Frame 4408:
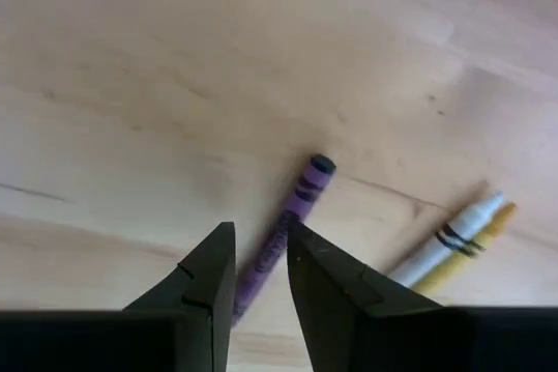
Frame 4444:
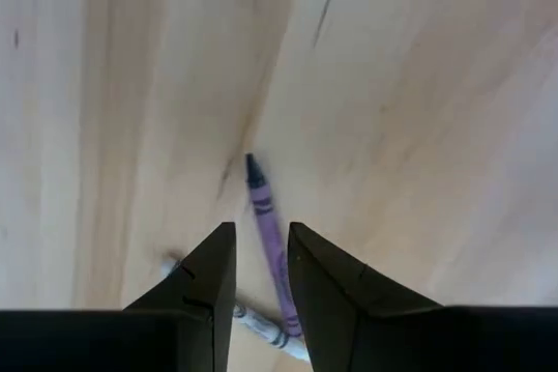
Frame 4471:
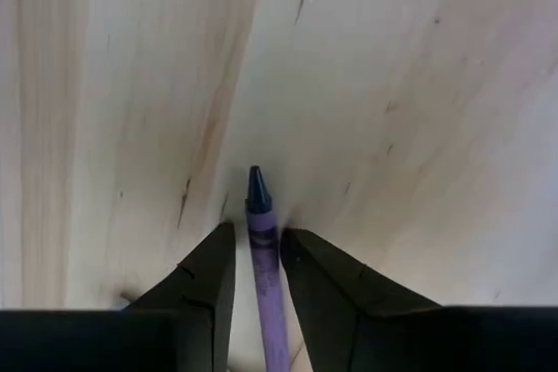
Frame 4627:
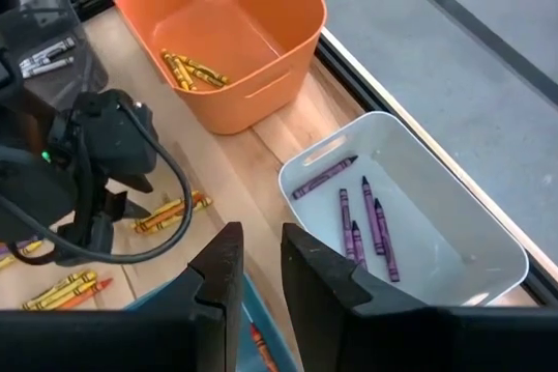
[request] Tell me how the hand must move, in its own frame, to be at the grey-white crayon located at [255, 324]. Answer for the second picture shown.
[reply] 0.1 cm left, 6.7 cm down and 3.5 cm forward
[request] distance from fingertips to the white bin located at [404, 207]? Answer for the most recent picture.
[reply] around 32.0 cm
